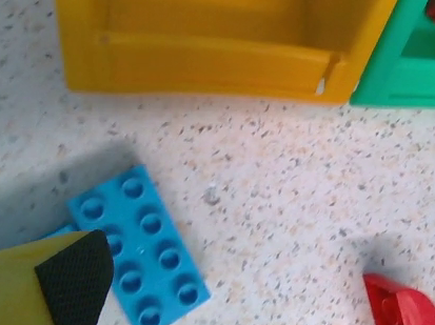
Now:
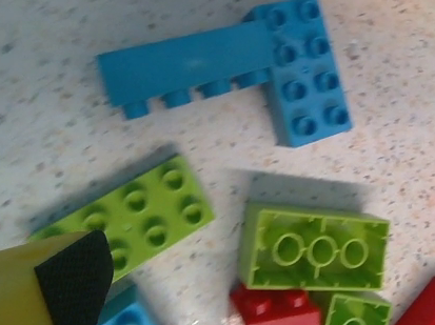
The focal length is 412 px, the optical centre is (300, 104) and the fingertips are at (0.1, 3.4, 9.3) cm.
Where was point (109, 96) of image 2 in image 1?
out of view
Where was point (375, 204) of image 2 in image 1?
out of view
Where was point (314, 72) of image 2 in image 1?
[154, 249]
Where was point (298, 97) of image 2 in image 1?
[138, 287]
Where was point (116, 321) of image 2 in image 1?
out of view
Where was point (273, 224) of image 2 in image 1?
out of view
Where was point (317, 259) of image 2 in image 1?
out of view
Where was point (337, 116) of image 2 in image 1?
[186, 295]
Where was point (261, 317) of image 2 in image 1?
out of view
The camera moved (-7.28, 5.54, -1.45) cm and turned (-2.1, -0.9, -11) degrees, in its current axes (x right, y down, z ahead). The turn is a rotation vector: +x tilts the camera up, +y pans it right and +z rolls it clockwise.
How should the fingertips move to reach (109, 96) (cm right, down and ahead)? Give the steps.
Same point in image 1: out of view, so can't triangulate
Depth by eye ≈ 14.0 cm
Right of the camera = (x − centre x) × depth ÷ focal length = (109 − 300) × 14.0 ÷ 412 = -6.5 cm
Down from the camera = (y − centre y) × depth ÷ focal length = (96 − 104) × 14.0 ÷ 412 = -0.3 cm
Offset = (right, down, depth) − fingertips = (-6.5, -0.3, 14.0) − (0.1, 3.4, 9.3) = (-6.6, -3.7, 4.7) cm
Is that point where the fingertips would close? no
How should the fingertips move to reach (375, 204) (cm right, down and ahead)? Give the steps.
Same point in image 1: out of view, so can't triangulate
Depth by eye ≈ 21.3 cm
Right of the camera = (x − centre x) × depth ÷ focal length = (375 − 300) × 21.3 ÷ 412 = 3.9 cm
Down from the camera = (y − centre y) × depth ÷ focal length = (204 − 104) × 21.3 ÷ 412 = 5.2 cm
Offset = (right, down, depth) − fingertips = (3.9, 5.2, 21.3) − (0.1, 3.4, 9.3) = (3.8, 1.8, 12.0) cm
Is that point where the fingertips would close? no
